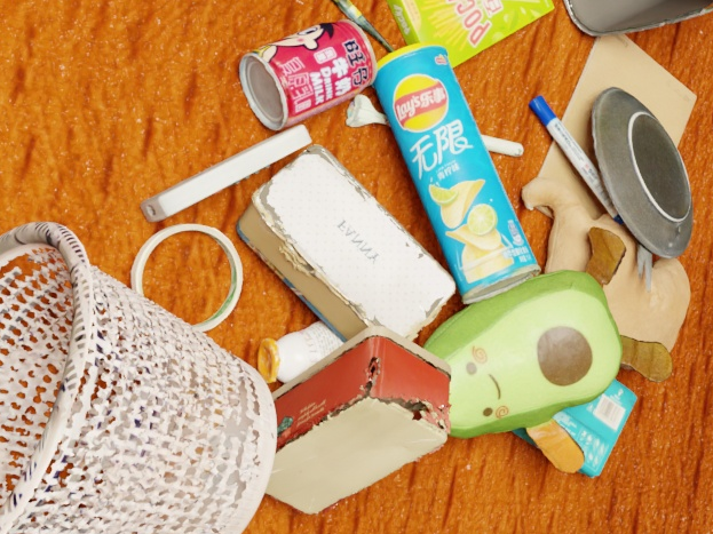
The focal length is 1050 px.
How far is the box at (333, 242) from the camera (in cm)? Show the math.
Opposite edges: (265, 182), (417, 336)
Actual size ~ 17.1 cm
Size in the image = sqrt((417 - 265)**2 + (336 - 182)**2) = 216 px
Depth = focal length * actual size / size in the image = 1050 * 17.1 / 216 = 83.1 cm
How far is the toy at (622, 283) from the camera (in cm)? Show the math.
Opposite edges: (523, 188), (673, 368)
Actual size ~ 22.6 cm
Size in the image = sqrt((673 - 523)**2 + (368 - 188)**2) = 234 px
Depth = focal length * actual size / size in the image = 1050 * 22.6 / 234 = 101.4 cm
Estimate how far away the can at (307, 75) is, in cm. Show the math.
Opposite edges: (246, 99), (369, 42)
Actual size ~ 11.0 cm
Size in the image = sqrt((369 - 246)**2 + (99 - 42)**2) = 136 px
Depth = focal length * actual size / size in the image = 1050 * 11.0 / 136 = 84.9 cm
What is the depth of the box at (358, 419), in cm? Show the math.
Opposite edges: (268, 482), (449, 384)
Actual size ~ 15.5 cm
Size in the image = sqrt((449 - 268)**2 + (482 - 384)**2) = 206 px
Depth = focal length * actual size / size in the image = 1050 * 15.5 / 206 = 79.0 cm
